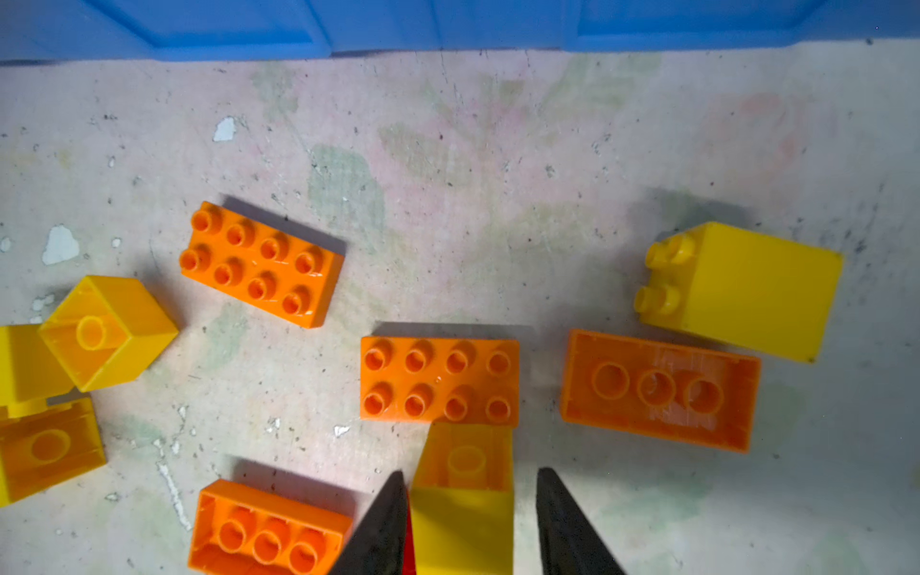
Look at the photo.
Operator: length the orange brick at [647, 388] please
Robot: 6.7cm
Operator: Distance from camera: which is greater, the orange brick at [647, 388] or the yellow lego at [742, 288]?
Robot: the orange brick
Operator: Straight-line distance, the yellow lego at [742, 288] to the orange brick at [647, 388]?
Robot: 4.3cm
